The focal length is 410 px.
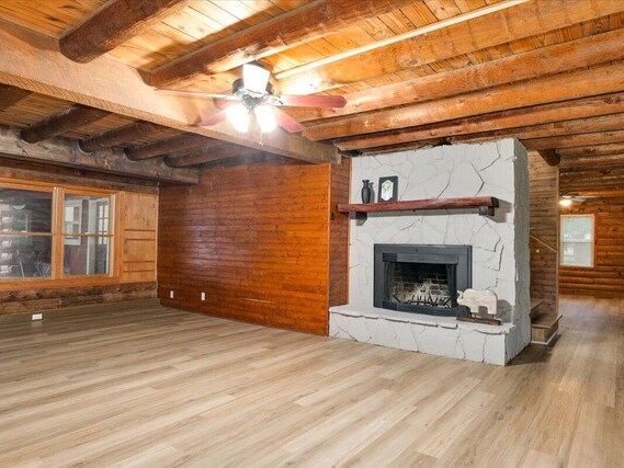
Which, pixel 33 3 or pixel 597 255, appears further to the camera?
pixel 597 255

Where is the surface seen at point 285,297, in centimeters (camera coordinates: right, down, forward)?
(-38, 92, 603)

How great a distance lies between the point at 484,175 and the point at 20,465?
4.93 metres

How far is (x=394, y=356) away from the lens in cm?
462

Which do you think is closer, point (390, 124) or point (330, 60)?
point (330, 60)

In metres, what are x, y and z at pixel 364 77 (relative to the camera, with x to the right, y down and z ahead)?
(0.41, -1.22, 3.21)

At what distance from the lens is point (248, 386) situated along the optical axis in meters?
3.64

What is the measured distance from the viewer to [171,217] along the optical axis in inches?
313

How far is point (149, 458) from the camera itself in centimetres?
240

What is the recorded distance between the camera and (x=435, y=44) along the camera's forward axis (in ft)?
8.84

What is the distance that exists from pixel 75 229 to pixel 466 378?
6637 millimetres

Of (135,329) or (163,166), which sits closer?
(135,329)

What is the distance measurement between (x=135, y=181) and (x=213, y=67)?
5556 mm

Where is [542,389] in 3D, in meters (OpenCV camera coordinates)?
(2.02, 1.37, 3.63)

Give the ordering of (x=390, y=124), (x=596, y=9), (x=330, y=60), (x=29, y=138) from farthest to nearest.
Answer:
(x=29, y=138), (x=390, y=124), (x=330, y=60), (x=596, y=9)

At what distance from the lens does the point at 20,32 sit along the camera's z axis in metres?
2.68

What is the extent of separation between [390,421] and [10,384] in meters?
3.23

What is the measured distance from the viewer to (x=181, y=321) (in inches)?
257

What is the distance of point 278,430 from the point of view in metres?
2.80

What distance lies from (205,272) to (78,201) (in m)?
2.58

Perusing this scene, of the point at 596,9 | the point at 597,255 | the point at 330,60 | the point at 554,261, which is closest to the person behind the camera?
the point at 596,9

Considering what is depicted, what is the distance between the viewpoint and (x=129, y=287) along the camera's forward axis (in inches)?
305

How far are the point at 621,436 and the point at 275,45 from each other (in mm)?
3388
